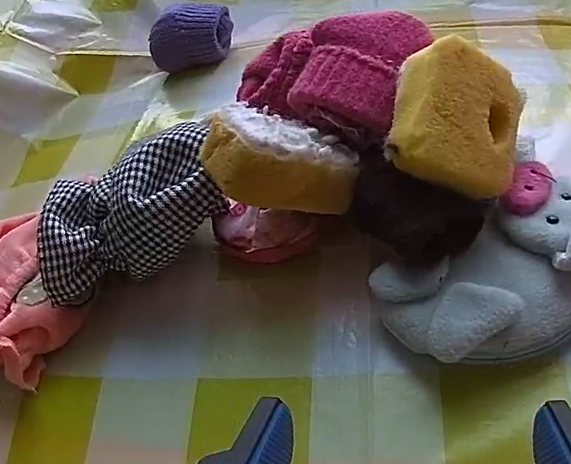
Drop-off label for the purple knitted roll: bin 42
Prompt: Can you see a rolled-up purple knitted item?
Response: Yes, there is a rolled purple knitted item near the top left.

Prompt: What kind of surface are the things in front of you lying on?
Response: A checked, plastic-looking tablecloth

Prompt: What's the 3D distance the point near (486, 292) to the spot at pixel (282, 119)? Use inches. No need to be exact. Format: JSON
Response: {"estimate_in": 4}

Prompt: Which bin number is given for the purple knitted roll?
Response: Bin 42

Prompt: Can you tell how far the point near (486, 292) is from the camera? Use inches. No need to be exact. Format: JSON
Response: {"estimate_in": 7}

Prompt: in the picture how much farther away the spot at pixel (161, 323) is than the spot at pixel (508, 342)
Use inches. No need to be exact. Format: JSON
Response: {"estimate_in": 3}

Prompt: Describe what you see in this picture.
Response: A pile of soft items, including pink knitwear, yellow sponge-like pieces, black-and-white checked fabric, a dark fuzzy item and a pale blue-grey plush toy, sits on a checked cloth, with two gripper tips at the bottom edge.

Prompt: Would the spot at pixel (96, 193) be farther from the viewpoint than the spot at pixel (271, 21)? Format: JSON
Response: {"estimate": false}

